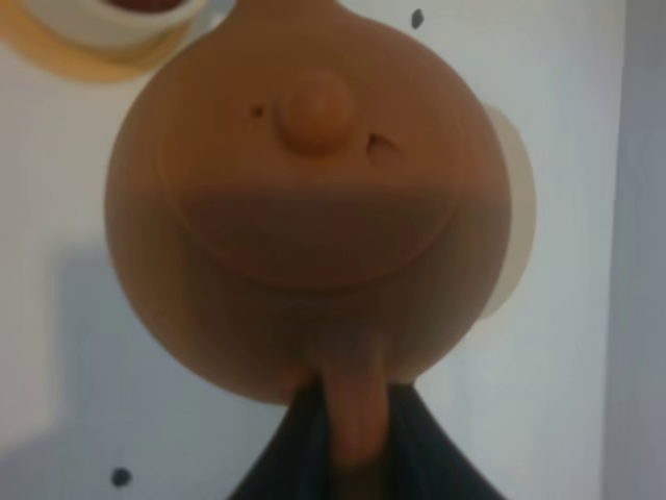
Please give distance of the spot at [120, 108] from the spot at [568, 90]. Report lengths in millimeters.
around 286 millimeters

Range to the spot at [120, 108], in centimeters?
around 21 centimeters

